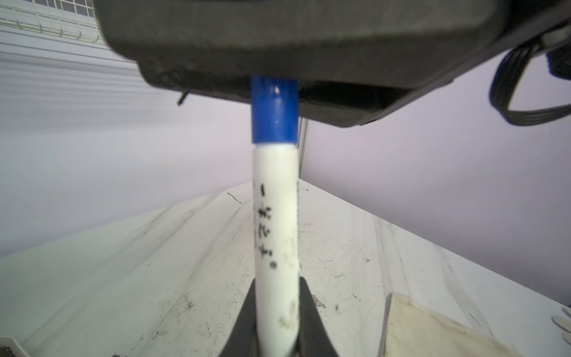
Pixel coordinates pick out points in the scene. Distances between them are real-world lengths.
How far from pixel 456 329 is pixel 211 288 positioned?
365 mm

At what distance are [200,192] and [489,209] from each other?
699 mm

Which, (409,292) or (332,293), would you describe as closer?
(332,293)

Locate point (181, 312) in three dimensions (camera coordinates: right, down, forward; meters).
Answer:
(-0.136, 0.176, 0.275)

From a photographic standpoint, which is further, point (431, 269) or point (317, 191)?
point (317, 191)

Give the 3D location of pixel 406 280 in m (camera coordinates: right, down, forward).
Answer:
(0.234, 0.183, 0.375)

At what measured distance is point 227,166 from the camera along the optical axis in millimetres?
580

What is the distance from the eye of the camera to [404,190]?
1.858ft

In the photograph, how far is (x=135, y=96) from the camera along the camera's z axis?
0.380 metres

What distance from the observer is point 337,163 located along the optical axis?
0.691 meters

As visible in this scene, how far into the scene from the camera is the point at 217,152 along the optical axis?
543 millimetres

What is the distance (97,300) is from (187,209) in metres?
0.224

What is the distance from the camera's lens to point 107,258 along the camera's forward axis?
33.5cm

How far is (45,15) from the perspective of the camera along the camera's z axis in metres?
0.275

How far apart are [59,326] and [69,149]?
247 millimetres

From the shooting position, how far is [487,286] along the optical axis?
38.5cm

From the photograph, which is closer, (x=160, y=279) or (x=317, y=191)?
(x=160, y=279)
